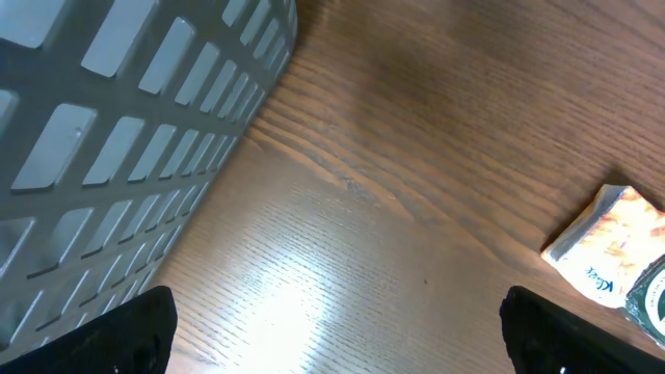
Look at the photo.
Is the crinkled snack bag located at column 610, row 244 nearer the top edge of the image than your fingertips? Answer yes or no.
Yes

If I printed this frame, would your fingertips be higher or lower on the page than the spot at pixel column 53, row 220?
Lower

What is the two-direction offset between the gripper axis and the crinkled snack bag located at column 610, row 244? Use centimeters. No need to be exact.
Right: 19 centimeters; down: 7 centimeters

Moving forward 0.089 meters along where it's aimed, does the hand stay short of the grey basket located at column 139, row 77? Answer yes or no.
No

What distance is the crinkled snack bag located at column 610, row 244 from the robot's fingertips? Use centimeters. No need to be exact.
24 centimeters

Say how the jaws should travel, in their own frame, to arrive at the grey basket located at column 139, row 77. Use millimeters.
Left: 66 millimeters; up: 56 millimeters; forward: 49 millimeters

